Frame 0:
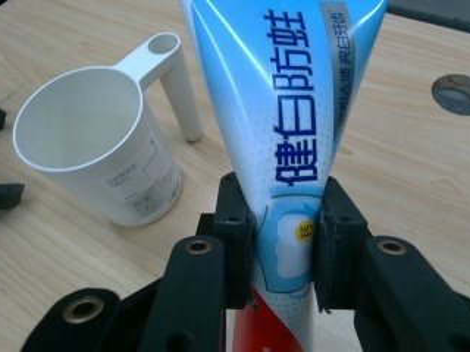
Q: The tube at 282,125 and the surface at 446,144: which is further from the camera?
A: the surface at 446,144
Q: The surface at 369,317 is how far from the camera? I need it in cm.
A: roughly 6.9cm
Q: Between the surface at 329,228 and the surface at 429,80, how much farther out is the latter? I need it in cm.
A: roughly 20.7cm
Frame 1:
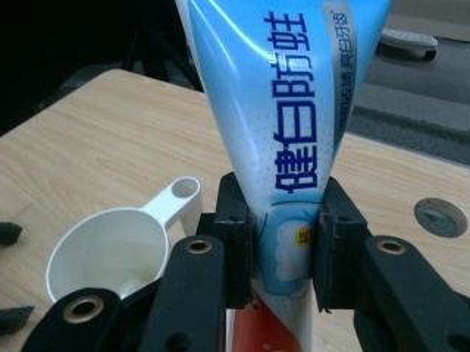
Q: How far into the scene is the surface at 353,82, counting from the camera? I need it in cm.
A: roughly 7.6cm
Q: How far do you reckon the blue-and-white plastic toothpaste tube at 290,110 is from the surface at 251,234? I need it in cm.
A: roughly 3.2cm
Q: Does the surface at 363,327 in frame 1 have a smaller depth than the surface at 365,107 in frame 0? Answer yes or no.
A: yes
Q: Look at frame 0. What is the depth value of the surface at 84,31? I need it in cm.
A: roughly 38.2cm
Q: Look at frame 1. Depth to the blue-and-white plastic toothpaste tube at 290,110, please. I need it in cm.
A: roughly 7.5cm
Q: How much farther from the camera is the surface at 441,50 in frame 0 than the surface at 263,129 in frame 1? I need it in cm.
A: 22.4cm
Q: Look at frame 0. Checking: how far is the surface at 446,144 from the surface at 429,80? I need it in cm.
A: roughly 7.1cm
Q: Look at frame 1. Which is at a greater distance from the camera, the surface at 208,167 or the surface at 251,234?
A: the surface at 208,167
